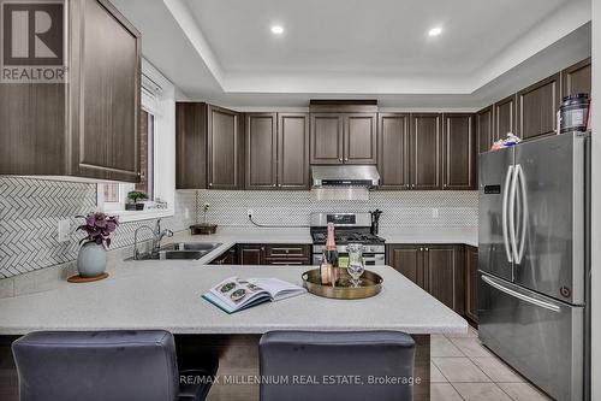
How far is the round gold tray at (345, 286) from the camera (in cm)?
146.6
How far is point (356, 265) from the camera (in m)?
1.545
